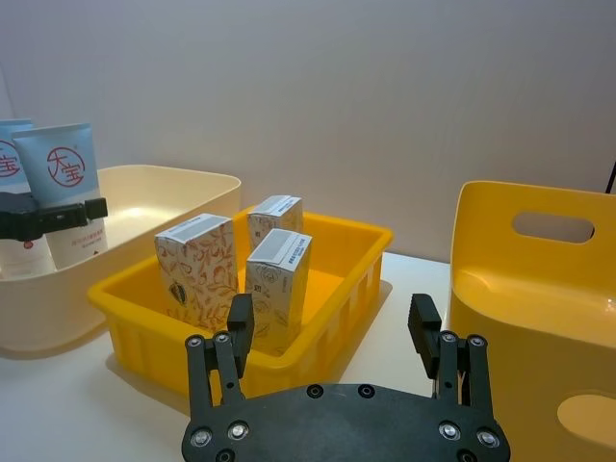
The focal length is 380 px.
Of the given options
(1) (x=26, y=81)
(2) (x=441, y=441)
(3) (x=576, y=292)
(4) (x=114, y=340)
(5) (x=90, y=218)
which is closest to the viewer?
(2) (x=441, y=441)

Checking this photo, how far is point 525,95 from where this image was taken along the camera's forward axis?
0.40m

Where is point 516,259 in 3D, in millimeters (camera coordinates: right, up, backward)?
(244, -34, -444)

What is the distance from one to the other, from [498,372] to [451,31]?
362 mm

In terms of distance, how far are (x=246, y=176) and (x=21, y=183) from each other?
27.7 centimetres

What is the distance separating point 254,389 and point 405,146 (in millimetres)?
345

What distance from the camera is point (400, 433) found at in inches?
4.13

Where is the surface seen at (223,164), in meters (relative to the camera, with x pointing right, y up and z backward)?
(-0.132, 0.103, -0.584)

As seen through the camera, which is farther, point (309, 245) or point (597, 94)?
point (597, 94)

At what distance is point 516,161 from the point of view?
0.43 meters

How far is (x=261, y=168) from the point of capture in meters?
0.56

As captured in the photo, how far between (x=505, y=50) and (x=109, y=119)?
60.4cm

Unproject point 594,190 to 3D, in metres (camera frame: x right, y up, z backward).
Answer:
(0.310, 0.044, -0.408)

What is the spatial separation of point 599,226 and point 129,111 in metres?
0.67

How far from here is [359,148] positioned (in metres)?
0.49

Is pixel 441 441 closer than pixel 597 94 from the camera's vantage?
Yes

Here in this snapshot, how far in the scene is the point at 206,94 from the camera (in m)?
0.55

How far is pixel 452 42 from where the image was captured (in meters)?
0.41

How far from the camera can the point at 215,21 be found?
50.3cm

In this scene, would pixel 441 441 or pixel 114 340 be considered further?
pixel 114 340

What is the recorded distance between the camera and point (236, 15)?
48.9 centimetres

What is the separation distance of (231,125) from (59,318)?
34.4 cm

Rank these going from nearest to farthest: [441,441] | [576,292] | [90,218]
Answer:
[441,441]
[90,218]
[576,292]
